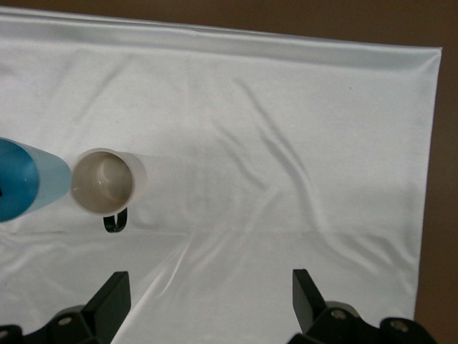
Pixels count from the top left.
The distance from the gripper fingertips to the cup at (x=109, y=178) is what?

359 millimetres

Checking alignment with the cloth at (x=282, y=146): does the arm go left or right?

right

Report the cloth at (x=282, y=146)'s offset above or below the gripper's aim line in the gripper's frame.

up: 69 millimetres

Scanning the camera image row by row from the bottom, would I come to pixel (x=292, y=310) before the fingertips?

yes

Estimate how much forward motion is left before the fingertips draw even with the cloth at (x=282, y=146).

319 millimetres

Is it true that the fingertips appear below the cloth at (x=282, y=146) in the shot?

yes

